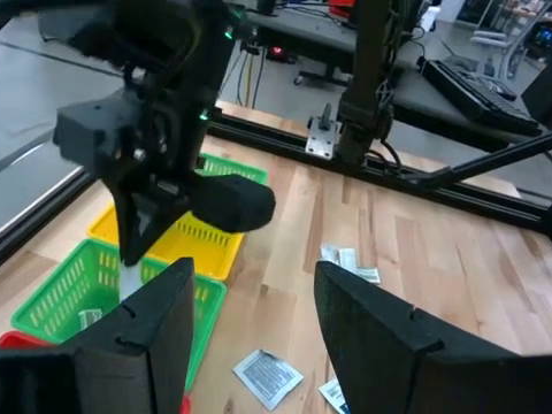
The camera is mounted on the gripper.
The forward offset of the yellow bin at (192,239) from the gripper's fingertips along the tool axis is 35.0 centimeters.
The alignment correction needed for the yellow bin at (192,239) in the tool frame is 5.4 centimeters to the left and 14.8 centimeters down.
